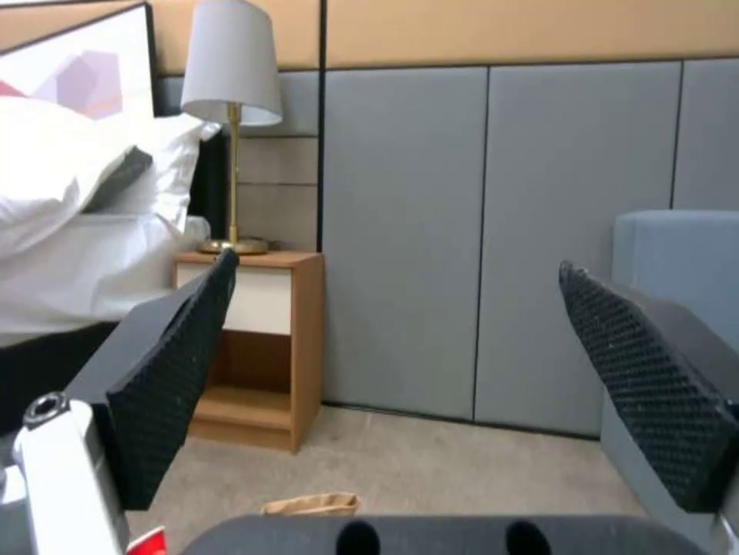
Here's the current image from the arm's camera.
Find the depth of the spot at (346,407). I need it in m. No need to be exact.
1.39 m.
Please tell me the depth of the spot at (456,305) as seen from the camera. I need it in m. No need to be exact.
1.28 m.
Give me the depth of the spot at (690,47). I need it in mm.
1114 mm.
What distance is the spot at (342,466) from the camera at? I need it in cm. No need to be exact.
105 cm.
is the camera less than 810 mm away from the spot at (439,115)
No.
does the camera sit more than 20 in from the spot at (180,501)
Yes.
